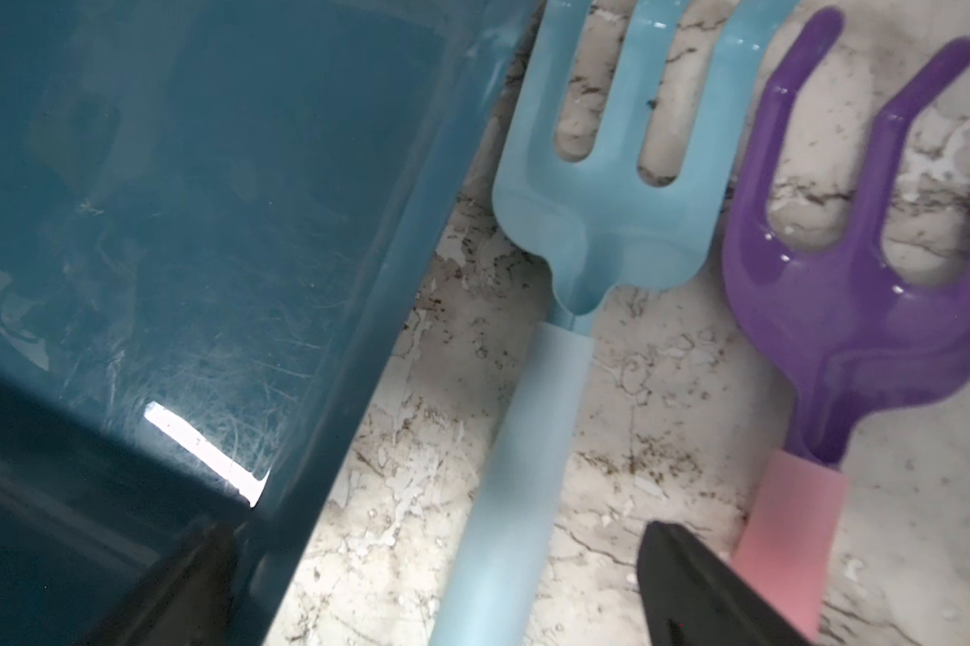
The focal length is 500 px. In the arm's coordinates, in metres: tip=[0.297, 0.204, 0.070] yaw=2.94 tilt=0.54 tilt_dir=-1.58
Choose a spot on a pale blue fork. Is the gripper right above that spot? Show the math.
Pale blue fork: at (596, 196)
Spot straight below the gripper: (449, 459)
Offset right in the image ≈ 0.044 m
Offset up in the image ≈ 0.077 m
Image right, in the arm's axes = (cos(yaw), sin(yaw)) = (cos(2.94), sin(2.94)) = (-0.980, 0.200)
Image up, in the arm's axes = (-sin(yaw), cos(yaw)) = (-0.200, -0.980)
Move = offset right · image right + offset up · image up = 0.044 · (-0.980, 0.200) + 0.077 · (-0.200, -0.980) = (-0.059, -0.067) m
New position = tip + move = (0.297, 0.204) + (-0.059, -0.067) = (0.238, 0.137) m
Distance to move = √((-0.059)² + (-0.067)²) = 0.089 m
Lined up (within 0.02 m)? 0.089 ≥ 0.02, so no
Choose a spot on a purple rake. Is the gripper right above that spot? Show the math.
Purple rake: at (862, 295)
Spot straight below the gripper: (449, 459)
Offset right in the image ≈ 0.115 m
Offset up in the image ≈ 0.050 m
Image right, in the arm's axes = (cos(yaw), sin(yaw)) = (cos(2.94), sin(2.94)) = (-0.980, 0.200)
Image up, in the arm's axes = (-sin(yaw), cos(yaw)) = (-0.200, -0.980)
Move = offset right · image right + offset up · image up = 0.115 · (-0.980, 0.200) + 0.050 · (-0.200, -0.980) = (-0.123, -0.026) m
New position = tip + move = (0.297, 0.204) + (-0.123, -0.026) = (0.174, 0.178) m
Distance to move = √((-0.123)² + (-0.026)²) = 0.126 m
Lined up (within 0.02 m)? 0.126 ≥ 0.02, so no
